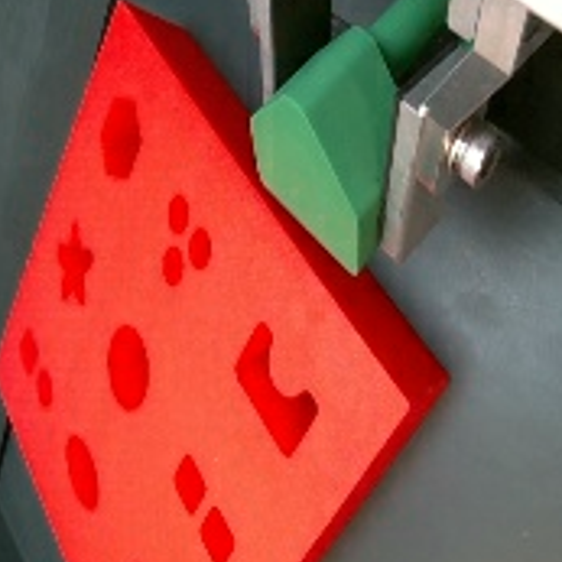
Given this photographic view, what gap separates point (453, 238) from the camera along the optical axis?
22.6 centimetres

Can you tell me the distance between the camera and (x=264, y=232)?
8.97 inches

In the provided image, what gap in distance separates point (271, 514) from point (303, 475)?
0.024m

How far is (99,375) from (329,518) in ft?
0.524

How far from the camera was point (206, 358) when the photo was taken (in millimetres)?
252

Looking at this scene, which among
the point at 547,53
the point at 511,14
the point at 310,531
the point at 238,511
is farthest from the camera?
the point at 238,511

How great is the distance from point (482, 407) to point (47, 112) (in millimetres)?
332

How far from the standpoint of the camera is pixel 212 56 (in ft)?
1.022

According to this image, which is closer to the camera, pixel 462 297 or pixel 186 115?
pixel 462 297

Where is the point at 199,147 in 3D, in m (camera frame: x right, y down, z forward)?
(-0.039, -0.049, 0.251)

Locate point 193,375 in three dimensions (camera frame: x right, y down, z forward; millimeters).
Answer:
(-43, 35, 257)

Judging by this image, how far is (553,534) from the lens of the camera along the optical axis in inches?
8.04

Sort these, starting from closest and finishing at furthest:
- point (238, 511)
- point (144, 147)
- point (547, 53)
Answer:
point (547, 53)
point (238, 511)
point (144, 147)

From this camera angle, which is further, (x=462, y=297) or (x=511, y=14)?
(x=462, y=297)

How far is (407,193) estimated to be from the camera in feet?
0.399

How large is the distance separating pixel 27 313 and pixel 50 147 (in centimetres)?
9.8

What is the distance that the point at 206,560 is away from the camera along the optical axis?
0.255m

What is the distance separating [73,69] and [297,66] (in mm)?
276

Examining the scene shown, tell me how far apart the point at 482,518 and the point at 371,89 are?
162mm

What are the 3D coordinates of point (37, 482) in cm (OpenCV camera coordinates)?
(-16.1, 10.0, 34.9)

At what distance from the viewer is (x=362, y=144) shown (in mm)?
131

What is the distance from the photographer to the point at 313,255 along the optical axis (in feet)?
0.729
